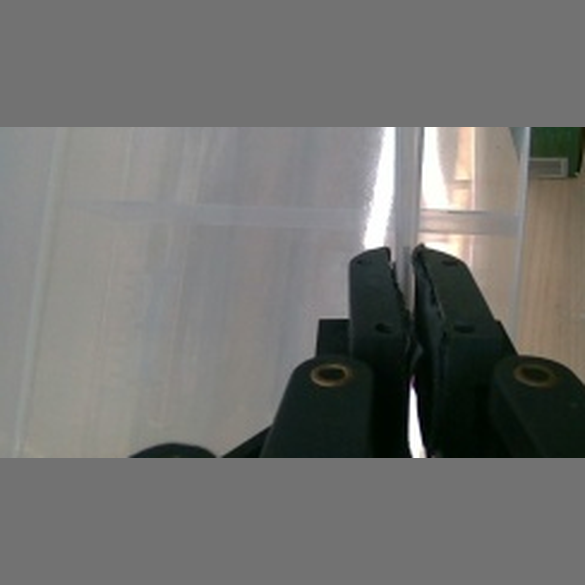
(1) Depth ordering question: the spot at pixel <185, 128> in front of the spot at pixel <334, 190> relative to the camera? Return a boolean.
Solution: False
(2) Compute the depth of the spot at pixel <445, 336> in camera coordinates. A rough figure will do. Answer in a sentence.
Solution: Measured from the camera, the spot at pixel <445, 336> is 8 centimetres away.
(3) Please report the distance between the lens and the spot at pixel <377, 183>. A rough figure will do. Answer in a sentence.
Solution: The distance from the camera to the spot at pixel <377, 183> is 18 centimetres.
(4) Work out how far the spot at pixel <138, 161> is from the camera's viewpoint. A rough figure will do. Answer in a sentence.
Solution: The spot at pixel <138, 161> has a depth from the camera of 23 centimetres.
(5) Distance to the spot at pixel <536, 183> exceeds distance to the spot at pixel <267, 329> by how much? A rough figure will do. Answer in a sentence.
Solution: The depth offset of the spot at pixel <536, 183> relative to the spot at pixel <267, 329> is 5 centimetres.
